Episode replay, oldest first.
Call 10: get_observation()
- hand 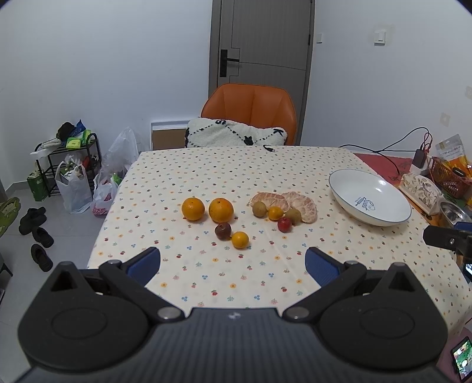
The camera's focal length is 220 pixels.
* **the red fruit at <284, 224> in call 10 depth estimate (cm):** 34.4
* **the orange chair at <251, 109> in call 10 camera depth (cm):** 105.4
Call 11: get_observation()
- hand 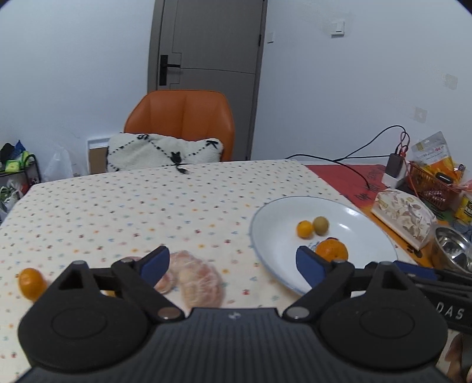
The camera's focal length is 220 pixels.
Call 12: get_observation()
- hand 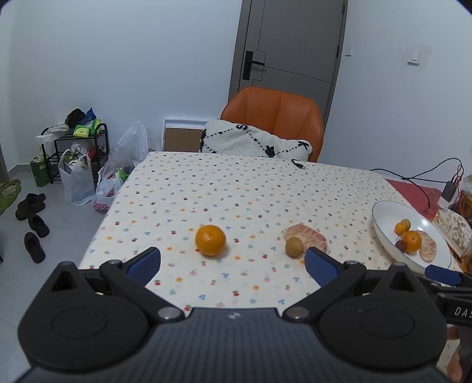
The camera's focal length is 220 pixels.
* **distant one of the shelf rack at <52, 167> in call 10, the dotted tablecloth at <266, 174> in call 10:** shelf rack
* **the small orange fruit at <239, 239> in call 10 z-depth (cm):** 30.9
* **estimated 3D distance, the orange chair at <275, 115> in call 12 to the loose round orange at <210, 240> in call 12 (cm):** 86.0
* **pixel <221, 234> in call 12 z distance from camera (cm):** 26.5
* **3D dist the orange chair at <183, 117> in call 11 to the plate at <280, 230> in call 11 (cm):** 75.1
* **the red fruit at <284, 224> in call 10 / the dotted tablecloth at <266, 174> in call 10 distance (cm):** 19.8
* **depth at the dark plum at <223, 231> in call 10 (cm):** 32.2
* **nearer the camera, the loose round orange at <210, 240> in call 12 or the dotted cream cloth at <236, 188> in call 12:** loose round orange
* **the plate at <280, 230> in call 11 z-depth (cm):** 30.0
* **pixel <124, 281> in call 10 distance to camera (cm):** 7.5
